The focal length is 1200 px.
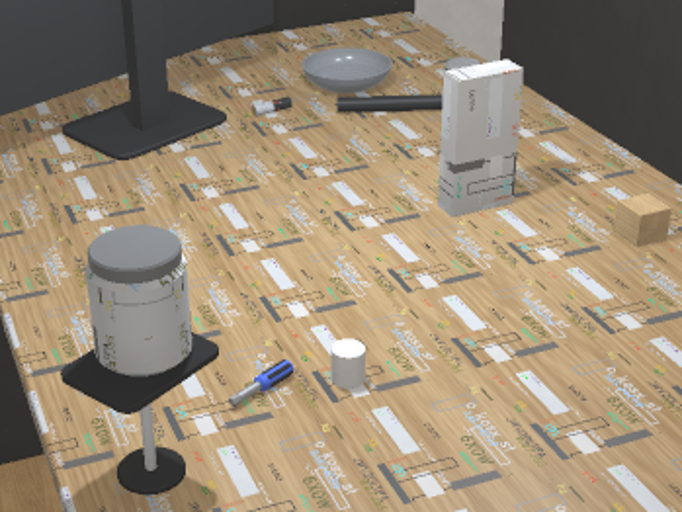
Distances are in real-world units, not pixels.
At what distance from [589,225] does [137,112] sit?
0.695 m

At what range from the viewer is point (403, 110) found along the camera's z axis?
189.3 centimetres

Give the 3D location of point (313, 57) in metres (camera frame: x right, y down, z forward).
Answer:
(-0.046, -0.334, 2.019)

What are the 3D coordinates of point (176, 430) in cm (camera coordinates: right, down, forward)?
(-16.4, 17.5, 119.2)

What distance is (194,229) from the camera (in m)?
1.561

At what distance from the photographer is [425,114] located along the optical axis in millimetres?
1891

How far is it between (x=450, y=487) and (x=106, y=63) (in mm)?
922

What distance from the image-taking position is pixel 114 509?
1091 mm

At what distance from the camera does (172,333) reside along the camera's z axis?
3.394ft

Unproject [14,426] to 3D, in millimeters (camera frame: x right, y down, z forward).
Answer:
(-666, 350, 2408)

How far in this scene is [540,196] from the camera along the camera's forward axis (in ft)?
5.388

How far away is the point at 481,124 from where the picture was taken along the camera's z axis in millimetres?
1540

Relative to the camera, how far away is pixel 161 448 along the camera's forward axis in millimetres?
1155

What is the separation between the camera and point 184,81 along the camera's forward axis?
2.025m
